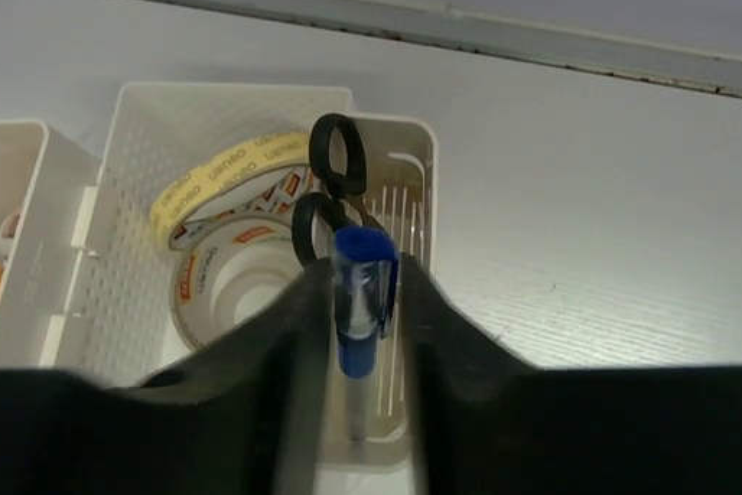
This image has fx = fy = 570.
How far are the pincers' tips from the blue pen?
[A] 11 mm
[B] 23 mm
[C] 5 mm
[B]
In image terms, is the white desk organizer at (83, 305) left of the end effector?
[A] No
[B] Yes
[B]
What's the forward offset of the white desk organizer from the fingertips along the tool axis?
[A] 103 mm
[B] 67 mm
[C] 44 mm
[C]
